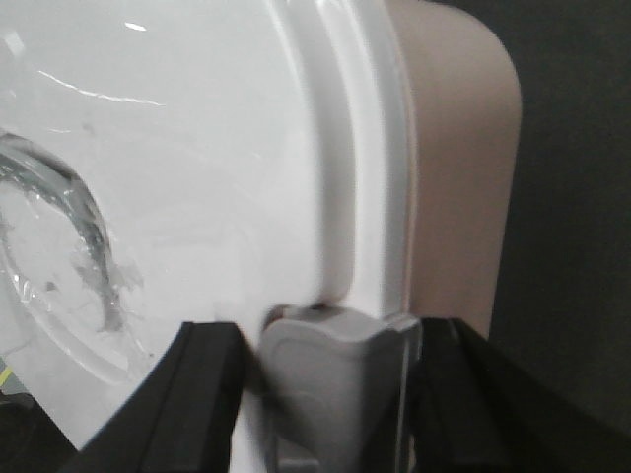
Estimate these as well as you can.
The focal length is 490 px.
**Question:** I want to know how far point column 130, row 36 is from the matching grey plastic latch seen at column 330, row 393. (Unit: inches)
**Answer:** The straight-line distance between point column 130, row 36 and the matching grey plastic latch seen at column 330, row 393 is 3.4in.

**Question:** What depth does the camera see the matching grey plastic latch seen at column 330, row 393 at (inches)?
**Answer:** The distance from the camera to the matching grey plastic latch seen at column 330, row 393 comes out to 3.7in.

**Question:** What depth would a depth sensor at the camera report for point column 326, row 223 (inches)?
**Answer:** Looking through the camera, point column 326, row 223 is about 3.7in away.

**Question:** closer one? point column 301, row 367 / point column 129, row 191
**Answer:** Of point column 301, row 367 and point column 129, row 191, the lower depth value goes to point column 301, row 367.

